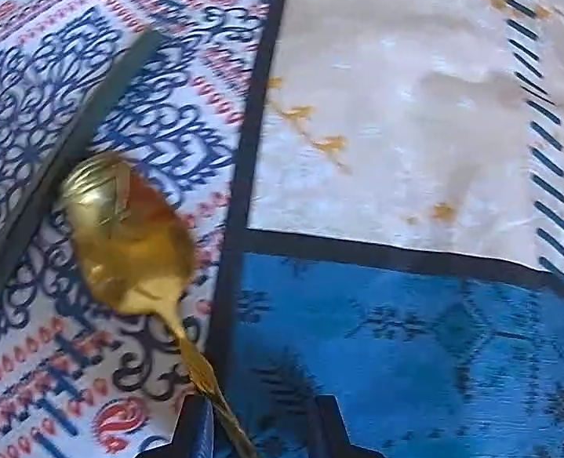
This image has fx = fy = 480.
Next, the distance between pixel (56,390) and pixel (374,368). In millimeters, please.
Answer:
91
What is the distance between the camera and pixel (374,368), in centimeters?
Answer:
12.7
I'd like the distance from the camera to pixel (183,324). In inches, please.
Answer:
5.2
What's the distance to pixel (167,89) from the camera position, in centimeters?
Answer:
16.0
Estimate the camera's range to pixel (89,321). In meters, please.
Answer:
0.131
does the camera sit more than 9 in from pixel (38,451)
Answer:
No.
